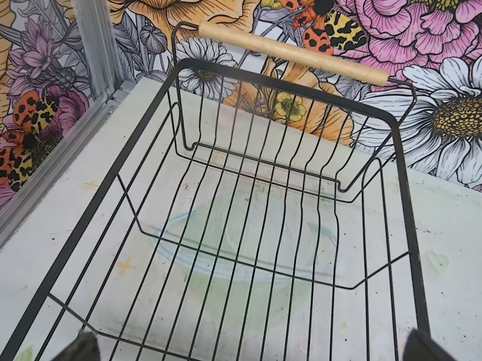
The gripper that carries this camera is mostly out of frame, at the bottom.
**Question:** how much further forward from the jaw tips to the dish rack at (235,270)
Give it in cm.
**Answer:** Something like 26.2 cm.

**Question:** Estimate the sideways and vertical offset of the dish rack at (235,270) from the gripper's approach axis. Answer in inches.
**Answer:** Shift 0.8 in to the left and 8.2 in down.

